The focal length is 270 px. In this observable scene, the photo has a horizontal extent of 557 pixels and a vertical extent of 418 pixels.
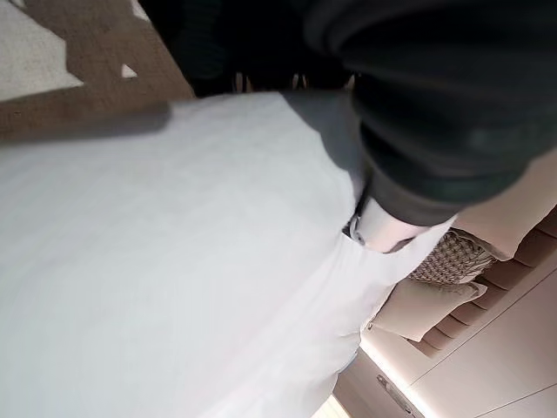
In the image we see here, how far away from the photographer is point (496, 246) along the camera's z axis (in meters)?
1.04

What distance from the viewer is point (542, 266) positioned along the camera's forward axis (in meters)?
1.07

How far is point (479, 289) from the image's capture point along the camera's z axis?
122.2cm

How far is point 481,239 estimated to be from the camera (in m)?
1.06

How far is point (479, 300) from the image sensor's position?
49.34 inches

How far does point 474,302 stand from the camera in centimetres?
127.2

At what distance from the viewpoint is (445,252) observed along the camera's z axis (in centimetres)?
107.9

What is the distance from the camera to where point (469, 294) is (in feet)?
4.01
